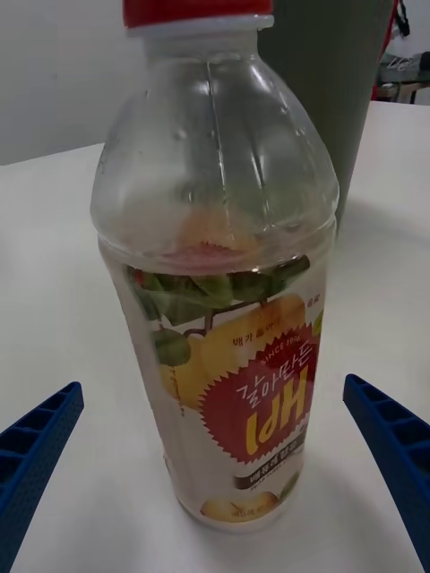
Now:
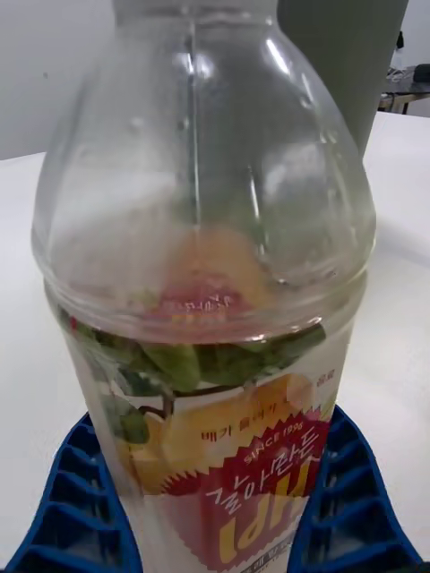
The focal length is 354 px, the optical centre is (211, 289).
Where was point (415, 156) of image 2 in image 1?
[414, 146]
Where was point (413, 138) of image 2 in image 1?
[413, 128]
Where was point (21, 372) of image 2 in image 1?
[49, 350]
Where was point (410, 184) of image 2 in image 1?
[407, 174]
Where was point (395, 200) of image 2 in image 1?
[392, 190]
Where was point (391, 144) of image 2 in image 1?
[391, 135]
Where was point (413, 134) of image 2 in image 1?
[414, 125]
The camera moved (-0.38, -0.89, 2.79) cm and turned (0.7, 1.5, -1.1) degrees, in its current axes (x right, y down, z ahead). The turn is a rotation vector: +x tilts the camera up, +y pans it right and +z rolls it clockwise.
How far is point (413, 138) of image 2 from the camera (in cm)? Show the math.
Match in image 1: (413, 128)
Lens distortion: too large to triangulate
Depth ≈ 70.7 cm
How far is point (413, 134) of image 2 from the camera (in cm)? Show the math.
Match in image 1: (414, 125)
Lens distortion: small
With the camera's turn undone = (414, 125) rotated by (-0.7, -1.5, 1.1) degrees = (404, 136)
Shift in x = 404 - 413 = -9 px, too small to triangulate
Depth ≈ 73.0 cm
